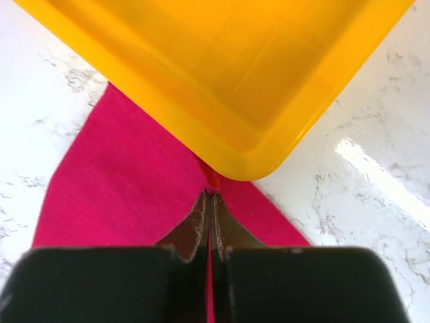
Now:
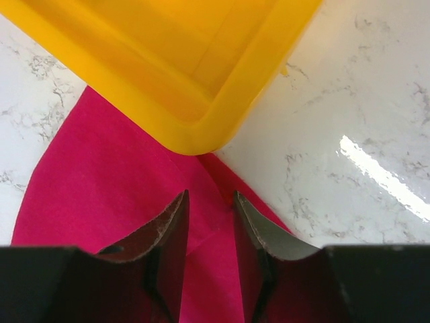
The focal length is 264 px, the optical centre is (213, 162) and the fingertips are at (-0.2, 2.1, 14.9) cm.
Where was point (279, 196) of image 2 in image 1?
[307, 212]
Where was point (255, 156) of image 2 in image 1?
[285, 174]
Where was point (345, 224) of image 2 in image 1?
[369, 241]
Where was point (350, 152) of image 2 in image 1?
[377, 175]
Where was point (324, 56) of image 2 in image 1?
[356, 84]
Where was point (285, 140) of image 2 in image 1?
[315, 161]
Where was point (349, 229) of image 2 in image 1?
[373, 246]
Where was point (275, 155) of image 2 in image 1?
[304, 174]
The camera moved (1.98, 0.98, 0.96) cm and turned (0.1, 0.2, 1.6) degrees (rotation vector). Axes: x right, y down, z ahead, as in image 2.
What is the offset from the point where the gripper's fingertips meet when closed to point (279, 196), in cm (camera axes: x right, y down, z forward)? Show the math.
Match in image 1: (307, 212)
Lens distortion: small
Without the rotation = (307, 212) rotated by (-0.1, -0.2, -1.6) degrees = (307, 210)
Disparity in x = 307 - 279 = 28 px
Pixels from centre = 307 - 213 = 94 px
Depth = (focal length * move right - pixels from centre * move ahead) / disparity = (264 * 1.98 - 94 * 0.96) / 28 = (522.72 - 90.24) / 28 = 432.48 / 28 = 15.4 cm
Right of the camera = (x - centre x) * depth / focal length = (279 - 213) * 15.4 / 264 = 3.9 cm
Down from the camera = (y - centre y) * depth / focal length = (196 - 162) * 15.4 / 264 = 2.0 cm
Offset = (right, down, depth) - fingertips = (3.9, 2.0, 15.4) - (-0.2, 2.1, 14.9) = (4.1, -0.1, 0.5) cm
Between the fingers? maybe
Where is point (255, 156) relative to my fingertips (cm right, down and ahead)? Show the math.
Match in image 1: (285, 174)
Lens distortion: small
Without the rotation = (285, 174) rotated by (-0.1, -0.2, -1.6) degrees = (284, 172)
Disparity in x = 284 - 255 = 29 px
Pixels from centre = 284 - 213 = 71 px
Depth = (focal length * move right - pixels from centre * move ahead) / disparity = (264 * 1.98 - 71 * 0.96) / 29 = (522.72 - 68.16) / 29 = 454.56 / 29 = 15.7 cm
Right of the camera = (x - centre x) * depth / focal length = (255 - 213) * 15.7 / 264 = 2.5 cm
Down from the camera = (y - centre y) * depth / focal length = (156 - 162) * 15.7 / 264 = -0.4 cm
Offset = (right, down, depth) - fingertips = (2.5, -0.4, 15.7) - (-0.2, 2.1, 14.9) = (2.7, -2.5, 0.8) cm
Between the fingers? no
